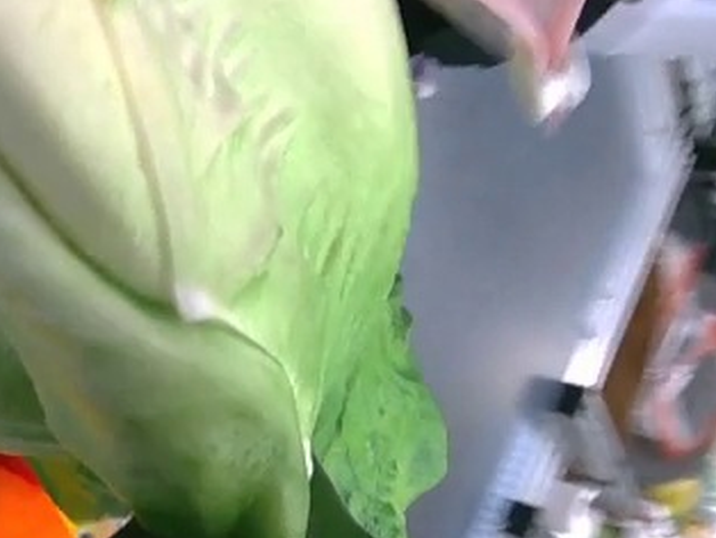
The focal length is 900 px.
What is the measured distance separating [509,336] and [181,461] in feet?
2.003

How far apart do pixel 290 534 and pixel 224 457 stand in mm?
13

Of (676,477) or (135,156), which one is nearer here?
(135,156)

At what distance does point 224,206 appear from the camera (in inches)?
3.53

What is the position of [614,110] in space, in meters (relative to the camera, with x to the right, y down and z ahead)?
(0.209, -0.129, 0.780)

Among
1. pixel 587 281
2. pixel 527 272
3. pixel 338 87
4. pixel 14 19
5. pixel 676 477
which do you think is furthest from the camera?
pixel 676 477

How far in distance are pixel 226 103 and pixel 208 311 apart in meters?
0.022

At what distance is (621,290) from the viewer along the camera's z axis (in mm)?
865

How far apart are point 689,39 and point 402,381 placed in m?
0.242

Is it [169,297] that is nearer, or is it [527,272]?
[169,297]

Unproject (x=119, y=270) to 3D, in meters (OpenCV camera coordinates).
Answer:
(-0.022, 0.000, 0.081)

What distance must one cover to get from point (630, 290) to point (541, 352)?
191 millimetres

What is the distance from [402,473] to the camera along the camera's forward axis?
0.163 meters

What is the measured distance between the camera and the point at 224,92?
0.091 meters

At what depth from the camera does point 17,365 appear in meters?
0.085

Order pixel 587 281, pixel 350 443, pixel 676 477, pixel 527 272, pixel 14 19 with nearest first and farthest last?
pixel 14 19, pixel 350 443, pixel 527 272, pixel 587 281, pixel 676 477

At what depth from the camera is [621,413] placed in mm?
1282

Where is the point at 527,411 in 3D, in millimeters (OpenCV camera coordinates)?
(135, 115, 730)

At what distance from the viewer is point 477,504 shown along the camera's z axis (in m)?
0.681

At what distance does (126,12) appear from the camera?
0.081 m

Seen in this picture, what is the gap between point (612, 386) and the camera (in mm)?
1243

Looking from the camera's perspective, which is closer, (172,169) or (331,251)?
(172,169)

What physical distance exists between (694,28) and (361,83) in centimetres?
26.8
